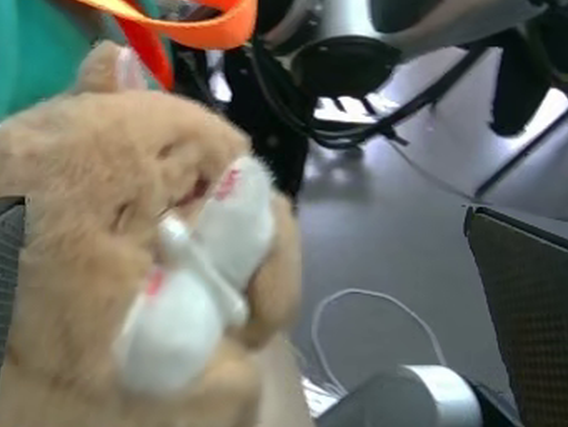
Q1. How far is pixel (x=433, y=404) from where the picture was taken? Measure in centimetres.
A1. roughly 47.6 cm

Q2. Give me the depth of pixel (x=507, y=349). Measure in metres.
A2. roughly 0.100 m

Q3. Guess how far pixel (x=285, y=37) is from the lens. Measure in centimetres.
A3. roughly 39.0 cm

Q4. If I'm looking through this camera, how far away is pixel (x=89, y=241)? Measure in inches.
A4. roughly 4.4 in

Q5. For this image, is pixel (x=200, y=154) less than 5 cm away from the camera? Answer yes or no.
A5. no

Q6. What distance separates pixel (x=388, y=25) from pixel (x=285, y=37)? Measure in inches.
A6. roughly 2.4 in

